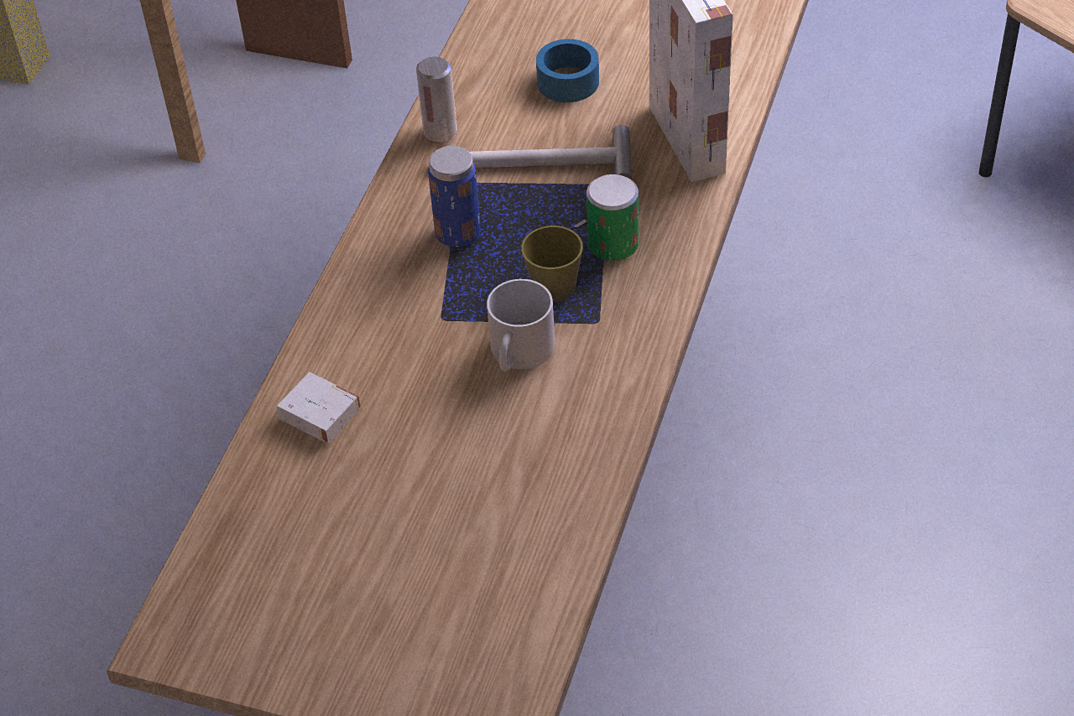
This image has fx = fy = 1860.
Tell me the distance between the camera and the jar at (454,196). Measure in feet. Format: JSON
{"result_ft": 8.7}
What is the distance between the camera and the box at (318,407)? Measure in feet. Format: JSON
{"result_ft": 8.2}
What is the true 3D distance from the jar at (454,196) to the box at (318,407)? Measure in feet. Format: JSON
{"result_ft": 1.2}
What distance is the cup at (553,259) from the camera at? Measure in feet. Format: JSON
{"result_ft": 8.8}
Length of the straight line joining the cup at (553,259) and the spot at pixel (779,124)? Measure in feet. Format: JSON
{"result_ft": 5.3}
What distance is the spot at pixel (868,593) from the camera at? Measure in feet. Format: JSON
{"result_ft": 10.9}
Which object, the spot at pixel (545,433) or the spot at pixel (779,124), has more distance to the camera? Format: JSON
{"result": "spot at pixel (779,124)"}
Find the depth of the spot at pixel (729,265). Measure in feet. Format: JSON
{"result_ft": 12.7}
